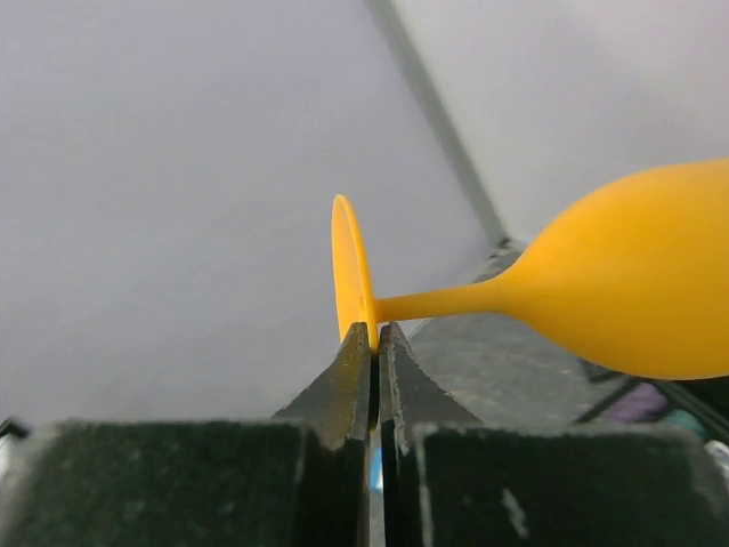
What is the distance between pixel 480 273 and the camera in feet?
3.298

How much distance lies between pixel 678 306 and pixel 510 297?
4.7cm

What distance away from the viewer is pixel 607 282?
0.143 m

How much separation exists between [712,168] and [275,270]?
0.800 meters

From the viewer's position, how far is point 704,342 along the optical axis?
0.456 ft

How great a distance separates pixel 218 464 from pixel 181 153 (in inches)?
32.22

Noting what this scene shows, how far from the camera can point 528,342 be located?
31.75 inches

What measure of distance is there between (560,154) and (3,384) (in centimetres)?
93.1

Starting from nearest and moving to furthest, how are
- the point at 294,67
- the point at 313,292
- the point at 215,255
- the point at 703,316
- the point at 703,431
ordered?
the point at 703,316 → the point at 703,431 → the point at 294,67 → the point at 215,255 → the point at 313,292

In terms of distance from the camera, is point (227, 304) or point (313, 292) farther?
point (313, 292)

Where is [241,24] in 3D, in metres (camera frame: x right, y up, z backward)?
(-0.185, 0.375, -0.748)

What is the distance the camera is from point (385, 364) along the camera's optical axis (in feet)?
0.357

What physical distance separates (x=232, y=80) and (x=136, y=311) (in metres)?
0.406

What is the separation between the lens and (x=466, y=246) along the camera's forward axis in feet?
3.459

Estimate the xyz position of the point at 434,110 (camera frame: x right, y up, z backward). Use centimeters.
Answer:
(12.9, 29.9, -90.1)

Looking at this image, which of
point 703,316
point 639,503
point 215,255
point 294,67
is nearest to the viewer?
point 639,503

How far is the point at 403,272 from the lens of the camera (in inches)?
39.94

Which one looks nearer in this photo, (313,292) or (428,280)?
(313,292)

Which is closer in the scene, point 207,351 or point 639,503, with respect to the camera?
point 639,503

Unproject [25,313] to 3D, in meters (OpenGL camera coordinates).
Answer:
(-0.519, -0.061, -0.769)

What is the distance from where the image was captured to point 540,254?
0.159 meters

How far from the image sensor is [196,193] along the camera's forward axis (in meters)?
0.805

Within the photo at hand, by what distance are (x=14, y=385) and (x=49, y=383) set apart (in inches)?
1.87
